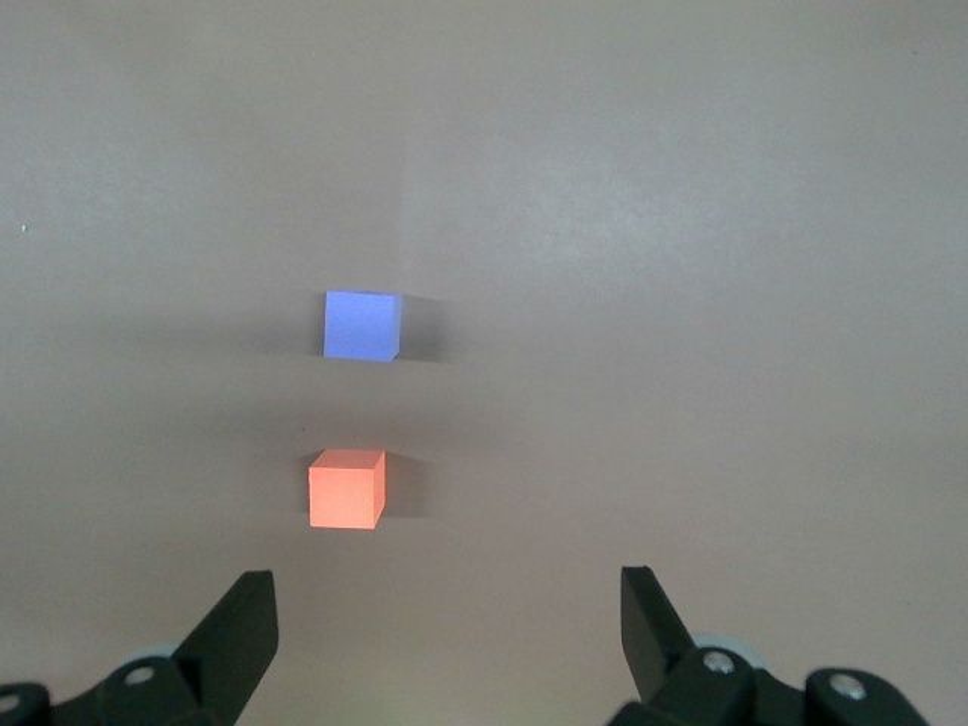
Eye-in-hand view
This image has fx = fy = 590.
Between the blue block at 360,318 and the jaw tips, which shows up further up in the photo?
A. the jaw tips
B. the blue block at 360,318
B
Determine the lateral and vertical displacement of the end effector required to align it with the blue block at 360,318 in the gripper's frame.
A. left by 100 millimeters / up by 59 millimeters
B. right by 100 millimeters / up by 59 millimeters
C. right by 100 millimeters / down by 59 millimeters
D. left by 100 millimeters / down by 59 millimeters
A
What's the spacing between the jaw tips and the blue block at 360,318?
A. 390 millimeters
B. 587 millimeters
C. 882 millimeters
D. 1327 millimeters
A
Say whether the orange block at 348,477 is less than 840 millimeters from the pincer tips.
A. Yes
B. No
A
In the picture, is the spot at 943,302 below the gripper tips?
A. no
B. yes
A
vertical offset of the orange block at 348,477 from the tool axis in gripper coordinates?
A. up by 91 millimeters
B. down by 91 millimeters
B
